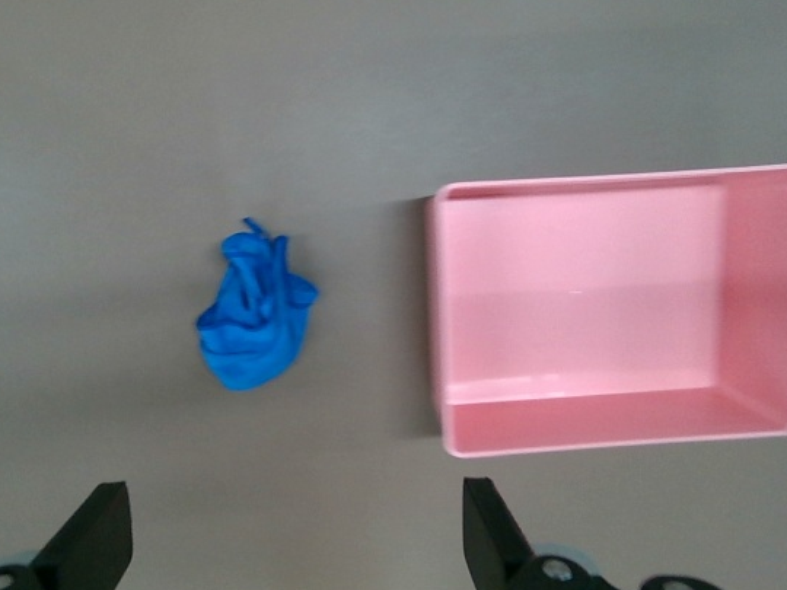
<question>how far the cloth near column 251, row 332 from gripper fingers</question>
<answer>Roughly 38.0 cm</answer>
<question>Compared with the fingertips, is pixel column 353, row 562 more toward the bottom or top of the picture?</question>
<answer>Bottom</answer>
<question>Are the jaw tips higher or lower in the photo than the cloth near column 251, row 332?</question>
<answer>Lower</answer>
